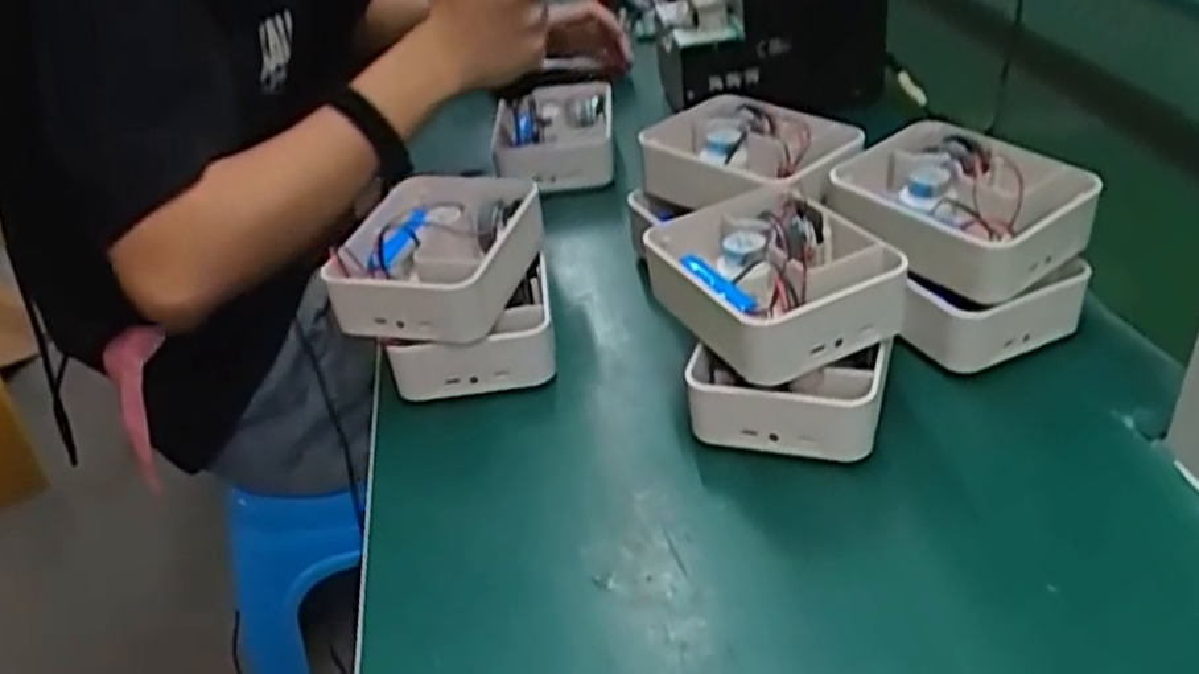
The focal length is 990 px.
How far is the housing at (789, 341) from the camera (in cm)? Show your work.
Endpoints: (649, 281), (907, 281)
Actual size ≈ 14.3 cm
Size in pixels = 907 - 649 = 258 px
Distance = focal length * actual size / size in pixels = 990 * 14.3 / 258 = 54.9 cm
